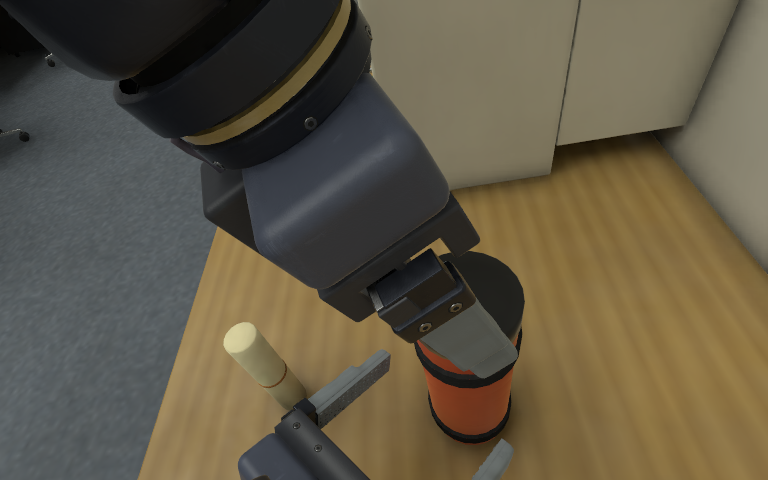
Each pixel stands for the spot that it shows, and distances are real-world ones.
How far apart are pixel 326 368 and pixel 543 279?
0.26 metres

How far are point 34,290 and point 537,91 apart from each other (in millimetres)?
2324

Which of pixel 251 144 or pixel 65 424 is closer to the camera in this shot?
pixel 251 144

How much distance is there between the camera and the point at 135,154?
100.75 inches

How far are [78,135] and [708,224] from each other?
3.52m

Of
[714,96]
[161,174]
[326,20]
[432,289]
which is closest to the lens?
[326,20]

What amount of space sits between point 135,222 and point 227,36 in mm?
2373

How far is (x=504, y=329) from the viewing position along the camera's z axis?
229mm

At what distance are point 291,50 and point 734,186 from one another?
547mm

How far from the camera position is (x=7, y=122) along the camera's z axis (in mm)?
3224

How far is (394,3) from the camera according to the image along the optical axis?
400 millimetres

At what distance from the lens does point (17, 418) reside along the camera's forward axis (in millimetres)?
1477

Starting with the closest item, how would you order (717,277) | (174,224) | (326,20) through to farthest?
(326,20), (717,277), (174,224)

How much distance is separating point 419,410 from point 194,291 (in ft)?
5.16

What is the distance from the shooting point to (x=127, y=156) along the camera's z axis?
2.56 m

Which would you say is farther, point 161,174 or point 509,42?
point 161,174

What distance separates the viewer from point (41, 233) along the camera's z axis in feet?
7.17

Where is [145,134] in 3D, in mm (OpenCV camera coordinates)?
(-1564, -692, 2707)

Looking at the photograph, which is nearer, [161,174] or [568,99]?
[568,99]

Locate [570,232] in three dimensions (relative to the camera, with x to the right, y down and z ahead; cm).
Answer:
(22.7, -0.9, 50.2)

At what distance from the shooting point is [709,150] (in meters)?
0.48

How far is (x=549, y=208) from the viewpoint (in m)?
0.53

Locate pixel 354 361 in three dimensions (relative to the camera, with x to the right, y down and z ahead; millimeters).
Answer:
(-31, 129, 439)
